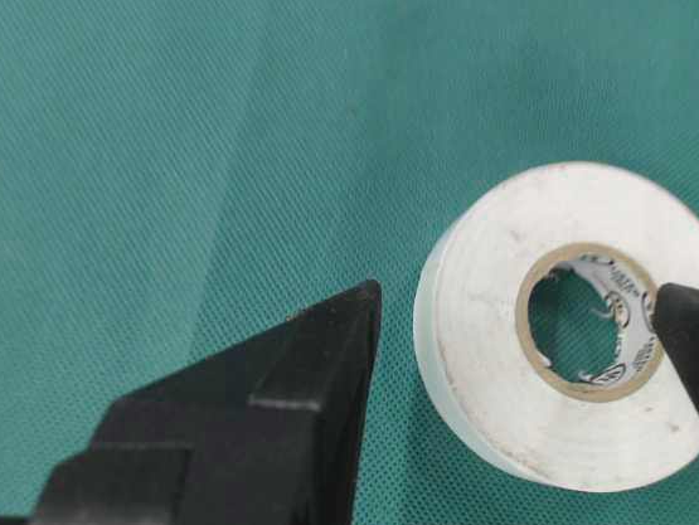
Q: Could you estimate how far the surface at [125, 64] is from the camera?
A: It's 203 mm away.
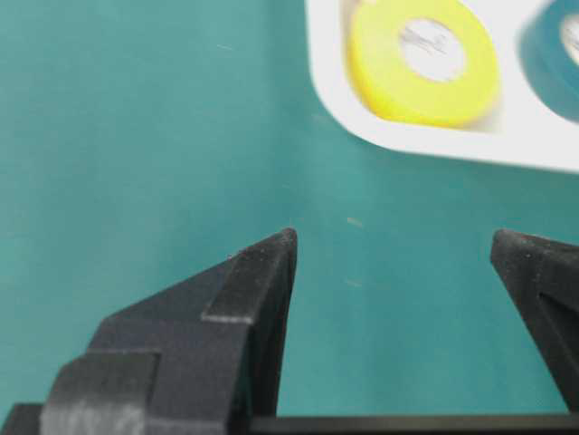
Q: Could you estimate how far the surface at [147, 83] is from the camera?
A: It's 265 mm away.
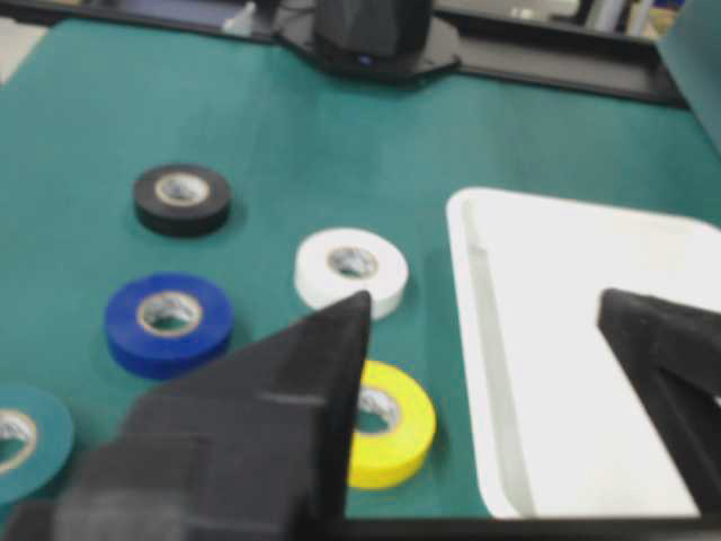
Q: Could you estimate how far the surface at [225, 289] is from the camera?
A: It's 486 mm away.
